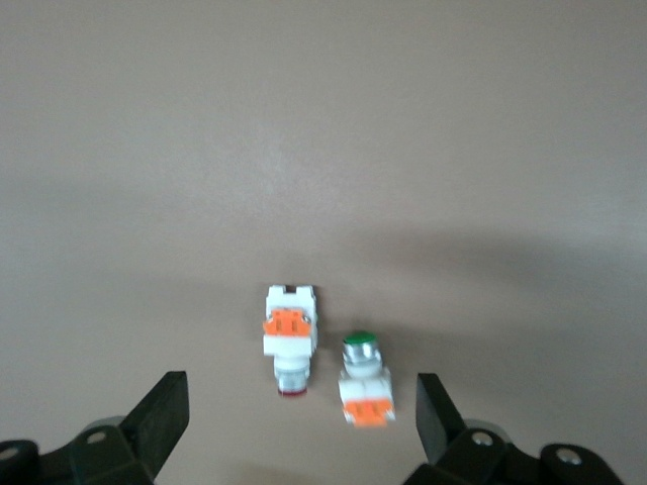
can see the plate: 0.
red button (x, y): 290,338
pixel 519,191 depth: 28.7 cm.
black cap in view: 0.
